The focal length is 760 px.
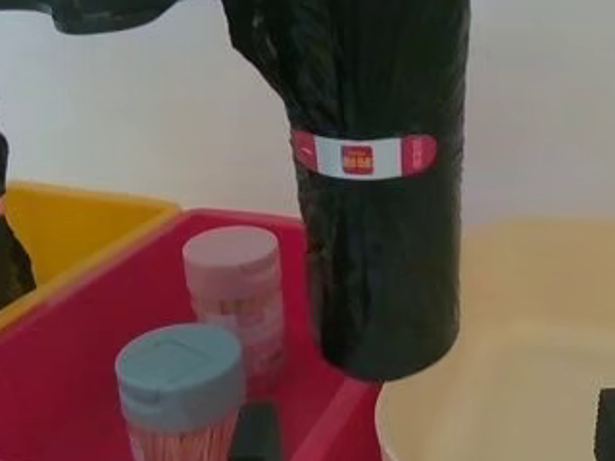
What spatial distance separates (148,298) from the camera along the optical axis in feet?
1.48

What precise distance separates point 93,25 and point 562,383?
0.35 meters

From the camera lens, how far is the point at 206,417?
29.7 centimetres

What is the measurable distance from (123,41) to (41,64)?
3.31 inches

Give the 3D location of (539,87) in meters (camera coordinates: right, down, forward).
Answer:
(0.143, -0.089, 0.456)

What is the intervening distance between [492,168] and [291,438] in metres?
0.22

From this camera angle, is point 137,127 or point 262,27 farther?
point 137,127

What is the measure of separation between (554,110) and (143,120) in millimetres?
312

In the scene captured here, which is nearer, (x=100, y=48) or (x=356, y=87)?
(x=356, y=87)

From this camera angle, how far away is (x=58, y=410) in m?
0.39

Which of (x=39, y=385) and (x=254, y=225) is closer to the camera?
(x=39, y=385)

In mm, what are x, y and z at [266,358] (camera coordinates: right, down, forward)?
(-21, 69, 414)

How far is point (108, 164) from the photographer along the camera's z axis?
0.63 meters

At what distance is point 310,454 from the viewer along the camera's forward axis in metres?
0.27

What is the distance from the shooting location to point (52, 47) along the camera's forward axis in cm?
60.9

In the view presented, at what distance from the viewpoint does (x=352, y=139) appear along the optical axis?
0.17 m

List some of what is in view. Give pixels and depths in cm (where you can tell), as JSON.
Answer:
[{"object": "red-and-white label band", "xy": [369, 156]}, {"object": "bag", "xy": [377, 81], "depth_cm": 16.1}]

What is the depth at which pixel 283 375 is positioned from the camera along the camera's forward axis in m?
0.43
